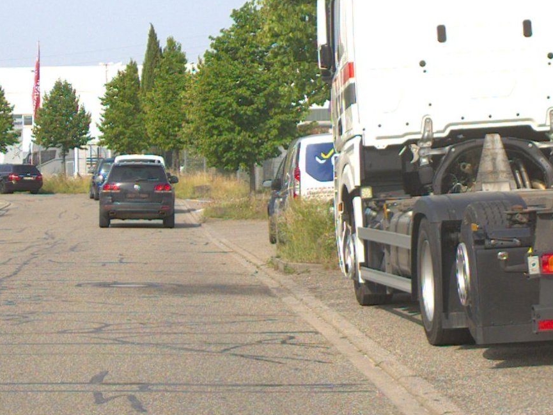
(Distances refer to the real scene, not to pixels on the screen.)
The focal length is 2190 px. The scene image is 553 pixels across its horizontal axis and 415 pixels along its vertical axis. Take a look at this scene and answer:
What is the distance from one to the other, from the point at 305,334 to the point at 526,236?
421 centimetres

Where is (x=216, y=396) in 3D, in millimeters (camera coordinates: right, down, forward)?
(-364, 1134, 13258)

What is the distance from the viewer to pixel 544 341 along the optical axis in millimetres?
13819

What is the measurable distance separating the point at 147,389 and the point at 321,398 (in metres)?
1.20

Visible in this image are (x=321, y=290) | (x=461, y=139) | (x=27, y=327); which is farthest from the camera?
(x=321, y=290)

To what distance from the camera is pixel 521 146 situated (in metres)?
19.8

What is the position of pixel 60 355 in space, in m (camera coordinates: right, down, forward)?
(-1.56, 1.06, 15.79)

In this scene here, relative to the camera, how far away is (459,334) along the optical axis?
15.8 m

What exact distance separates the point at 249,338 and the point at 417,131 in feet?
10.5

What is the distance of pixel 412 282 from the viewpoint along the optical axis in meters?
17.8

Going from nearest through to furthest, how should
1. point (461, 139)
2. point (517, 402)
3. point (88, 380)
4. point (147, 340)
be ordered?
point (517, 402) < point (88, 380) < point (147, 340) < point (461, 139)

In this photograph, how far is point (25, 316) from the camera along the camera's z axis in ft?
65.4

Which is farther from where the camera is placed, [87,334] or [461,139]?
[461,139]

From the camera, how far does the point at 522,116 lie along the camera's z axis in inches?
781

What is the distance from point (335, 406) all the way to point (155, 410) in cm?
105

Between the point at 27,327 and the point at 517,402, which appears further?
the point at 27,327

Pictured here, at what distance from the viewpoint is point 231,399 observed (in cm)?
1311

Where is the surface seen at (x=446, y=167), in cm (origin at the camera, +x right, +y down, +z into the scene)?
(153, -36, 1984)

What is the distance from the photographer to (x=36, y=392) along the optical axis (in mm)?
13333

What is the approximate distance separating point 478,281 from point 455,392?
1.67 m

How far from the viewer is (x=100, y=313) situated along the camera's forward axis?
20325mm

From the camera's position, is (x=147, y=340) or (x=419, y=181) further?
(x=419, y=181)

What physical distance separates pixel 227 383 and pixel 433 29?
6603 mm
